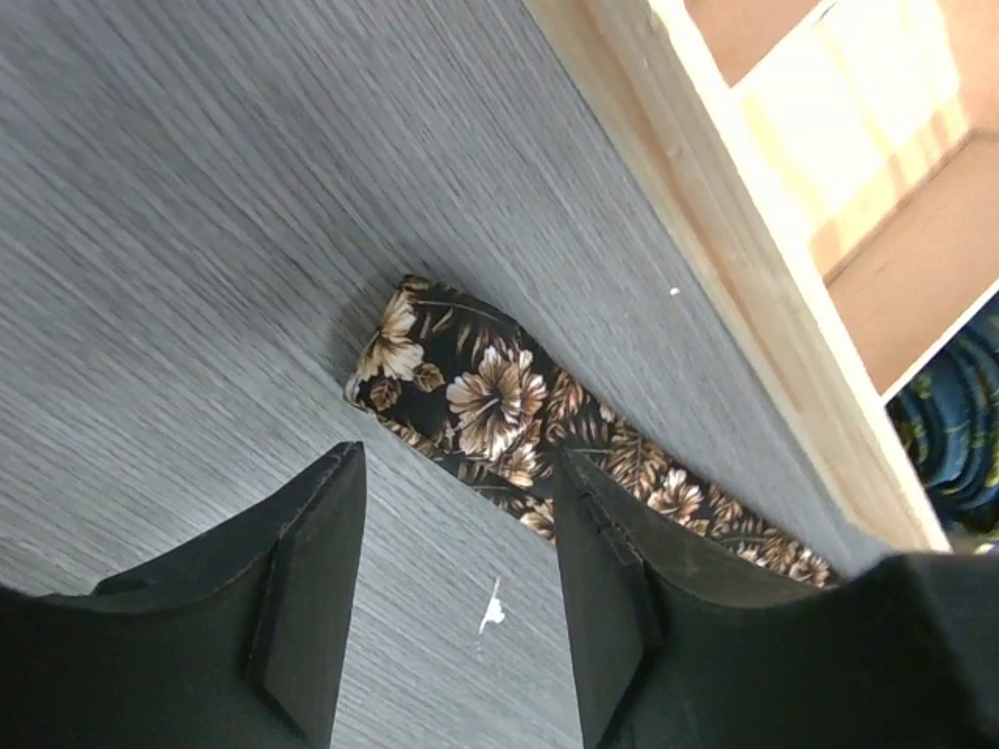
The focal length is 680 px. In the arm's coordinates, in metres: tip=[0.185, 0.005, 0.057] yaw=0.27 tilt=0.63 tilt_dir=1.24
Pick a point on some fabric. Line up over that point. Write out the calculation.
Fabric: pixel (456, 381)
Where the gripper would land: (417, 413)
Error right in the image ≈ 0.011 m
Error up in the image ≈ 0.007 m
Image right, in the arm's axes = (cos(yaw), sin(yaw)) = (cos(0.27), sin(0.27)) = (0.964, 0.267)
Image up, in the arm's axes = (-sin(yaw), cos(yaw)) = (-0.267, 0.964)
Move = error right × image right + error up × image up = 0.011 × (0.964, 0.267) + 0.007 × (-0.267, 0.964) = (0.009, 0.010) m
New position = tip + move = (0.185, 0.005) + (0.009, 0.010) = (0.194, 0.015) m
Distance to move = √(0.009² + 0.010²) = 0.013 m
Already lined up (within 0.02 m)? 0.013 < 0.02, so yes
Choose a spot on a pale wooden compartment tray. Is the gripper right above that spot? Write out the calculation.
Pale wooden compartment tray: pixel (870, 141)
Where the gripper would land: (417, 413)
Error right in the image ≈ 0.161 m
Error up in the image ≈ 0.064 m
Image right, in the arm's axes = (cos(yaw), sin(yaw)) = (cos(0.27), sin(0.27)) = (0.964, 0.267)
Image up, in the arm's axes = (-sin(yaw), cos(yaw)) = (-0.267, 0.964)
Move = error right × image right + error up × image up = 0.161 × (0.964, 0.267) + 0.064 × (-0.267, 0.964) = (0.138, 0.105) m
New position = tip + move = (0.185, 0.005) + (0.138, 0.105) = (0.323, 0.110) m
Distance to move = √(0.138² + 0.105²) = 0.173 m
Lined up (within 0.02 m)? 0.173 ≥ 0.02, so no
